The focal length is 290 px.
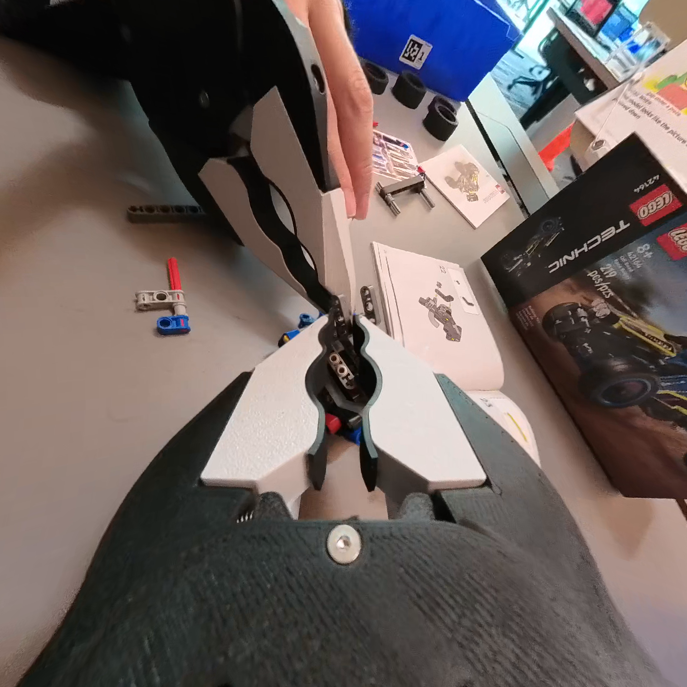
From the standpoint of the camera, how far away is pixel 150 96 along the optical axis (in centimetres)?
13.2

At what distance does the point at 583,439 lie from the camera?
26.9 cm

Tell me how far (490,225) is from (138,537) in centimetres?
42.6

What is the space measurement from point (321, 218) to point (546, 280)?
23.7cm

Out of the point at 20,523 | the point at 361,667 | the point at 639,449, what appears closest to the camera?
the point at 361,667

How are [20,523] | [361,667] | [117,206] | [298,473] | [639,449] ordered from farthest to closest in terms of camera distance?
[639,449], [117,206], [20,523], [298,473], [361,667]

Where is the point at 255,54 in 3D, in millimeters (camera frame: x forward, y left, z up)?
(106, 32, 106)

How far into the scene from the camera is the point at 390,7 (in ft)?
1.172

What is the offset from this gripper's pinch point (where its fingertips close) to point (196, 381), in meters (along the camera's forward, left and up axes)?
(0.002, 0.079, -0.035)

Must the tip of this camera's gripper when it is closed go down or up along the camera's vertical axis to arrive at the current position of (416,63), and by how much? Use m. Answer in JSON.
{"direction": "up", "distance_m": 0.400}

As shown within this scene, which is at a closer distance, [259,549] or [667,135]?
[259,549]

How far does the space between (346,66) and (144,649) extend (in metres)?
0.187

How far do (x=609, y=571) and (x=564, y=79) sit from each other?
7.899 ft

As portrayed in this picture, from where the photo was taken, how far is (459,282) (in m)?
0.280

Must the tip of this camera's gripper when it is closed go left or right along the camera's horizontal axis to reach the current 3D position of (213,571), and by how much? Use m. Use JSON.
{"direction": "left", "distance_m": 0.021}

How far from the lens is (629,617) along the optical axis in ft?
0.684

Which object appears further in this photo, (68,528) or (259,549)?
(68,528)

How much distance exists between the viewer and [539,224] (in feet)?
0.859

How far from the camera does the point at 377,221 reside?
275 millimetres

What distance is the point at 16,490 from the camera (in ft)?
0.369

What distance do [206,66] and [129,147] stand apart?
12.3cm

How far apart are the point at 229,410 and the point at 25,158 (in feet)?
0.689

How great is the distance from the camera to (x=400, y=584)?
0.045m

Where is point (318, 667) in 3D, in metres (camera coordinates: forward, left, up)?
(0.038, 0.003, -0.042)

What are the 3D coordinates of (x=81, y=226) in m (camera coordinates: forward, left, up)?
(0.162, 0.147, 0.066)

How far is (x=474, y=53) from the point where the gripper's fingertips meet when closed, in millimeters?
534

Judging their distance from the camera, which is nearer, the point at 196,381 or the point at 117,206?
the point at 196,381
